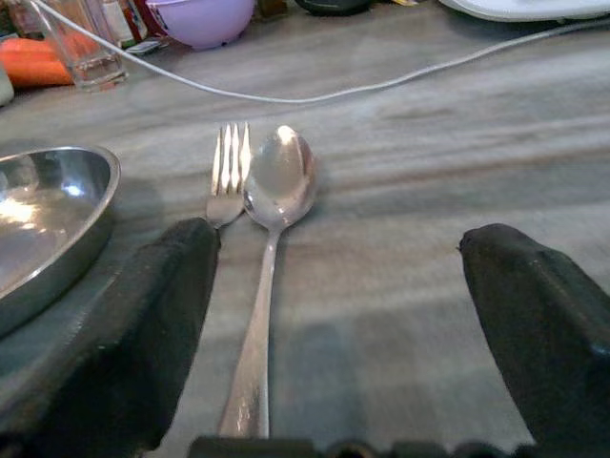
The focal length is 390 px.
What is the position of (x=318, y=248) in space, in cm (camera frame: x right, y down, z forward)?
(0.6, 1.1, 17.8)

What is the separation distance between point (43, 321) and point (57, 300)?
1.1 cm

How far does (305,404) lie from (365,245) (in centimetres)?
7.5

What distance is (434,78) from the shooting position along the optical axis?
30.0 centimetres

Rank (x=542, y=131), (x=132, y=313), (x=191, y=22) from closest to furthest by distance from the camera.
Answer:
(x=132, y=313), (x=542, y=131), (x=191, y=22)

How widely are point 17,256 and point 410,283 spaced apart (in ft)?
0.67

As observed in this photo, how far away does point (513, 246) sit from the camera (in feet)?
0.27

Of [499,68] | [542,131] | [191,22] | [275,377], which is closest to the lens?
[275,377]

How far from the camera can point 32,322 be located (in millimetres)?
172

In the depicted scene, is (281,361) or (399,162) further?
(399,162)

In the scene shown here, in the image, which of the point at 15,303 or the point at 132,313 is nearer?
the point at 132,313

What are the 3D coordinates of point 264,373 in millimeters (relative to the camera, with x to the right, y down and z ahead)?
(-14, 52, 133)

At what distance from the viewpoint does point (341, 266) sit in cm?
16.7

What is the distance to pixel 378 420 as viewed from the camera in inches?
4.59

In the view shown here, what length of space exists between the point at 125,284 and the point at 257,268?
0.11 m

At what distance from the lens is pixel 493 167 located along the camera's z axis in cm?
20.1

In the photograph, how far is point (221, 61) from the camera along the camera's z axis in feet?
1.47

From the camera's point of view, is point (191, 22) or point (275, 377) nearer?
point (275, 377)

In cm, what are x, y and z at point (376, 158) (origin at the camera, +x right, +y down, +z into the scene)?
(4.2, -3.8, 22.7)

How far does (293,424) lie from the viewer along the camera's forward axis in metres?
0.12

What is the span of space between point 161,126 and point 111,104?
0.390ft

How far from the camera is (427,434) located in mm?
111
